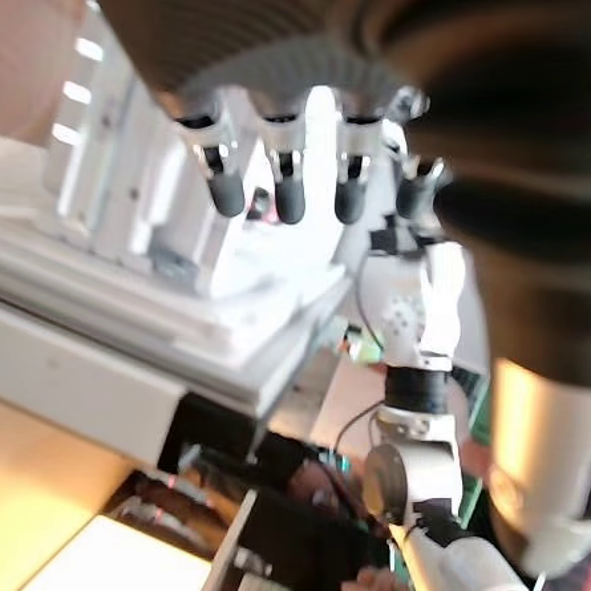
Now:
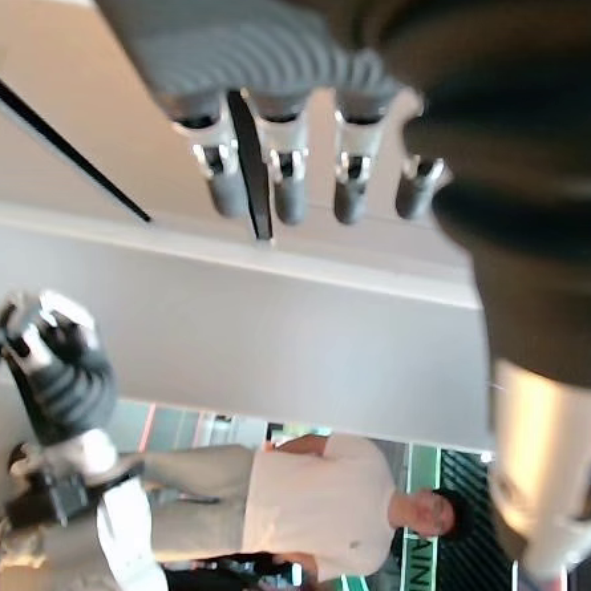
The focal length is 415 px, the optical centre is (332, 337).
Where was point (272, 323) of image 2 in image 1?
hidden
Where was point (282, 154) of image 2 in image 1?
on the gripper
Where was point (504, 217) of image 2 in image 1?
on the gripper
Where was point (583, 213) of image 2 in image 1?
on the gripper
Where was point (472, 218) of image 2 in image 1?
on the gripper
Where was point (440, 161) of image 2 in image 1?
on the gripper
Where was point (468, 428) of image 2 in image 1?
hidden
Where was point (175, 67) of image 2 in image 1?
on the gripper
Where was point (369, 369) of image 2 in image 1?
hidden
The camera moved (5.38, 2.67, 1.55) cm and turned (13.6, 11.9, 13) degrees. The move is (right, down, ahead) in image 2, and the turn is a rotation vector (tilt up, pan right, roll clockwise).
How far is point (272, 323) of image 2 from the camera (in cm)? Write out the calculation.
Match in image 1: hidden, so can't triangulate
Depth ≈ 95.6 cm
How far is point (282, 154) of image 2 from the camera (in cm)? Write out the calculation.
Match in image 1: it moves with the camera, so can't triangulate
Depth ≈ 15.6 cm
